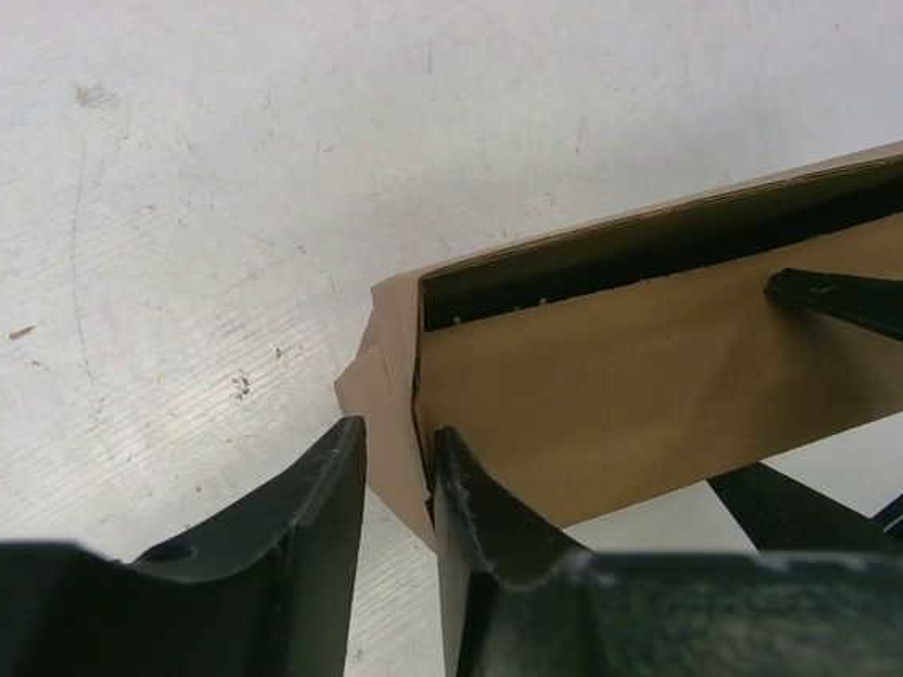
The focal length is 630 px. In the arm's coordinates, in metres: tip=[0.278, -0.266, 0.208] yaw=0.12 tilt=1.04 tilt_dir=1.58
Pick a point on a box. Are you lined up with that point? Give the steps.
Box: pixel (611, 361)
Going straight down, the gripper lands at: (344, 446)
Error right in the image ≈ 0.065 m
Error up in the image ≈ 0.024 m
Image right, in the arm's axes = (cos(yaw), sin(yaw)) = (cos(0.12), sin(0.12)) = (0.993, 0.120)
Image up, in the arm's axes = (-sin(yaw), cos(yaw)) = (-0.120, 0.993)
Move = error right * image right + error up * image up = 0.065 * (0.993, 0.120) + 0.024 * (-0.120, 0.993) = (0.062, 0.032) m
Goal = tip + move = (0.278, -0.266) + (0.062, 0.032) = (0.340, -0.234) m
Distance to move = sqrt(0.062^2 + 0.032^2) = 0.070 m
Lined up (within 0.02 m)? 0.070 >= 0.02, so no
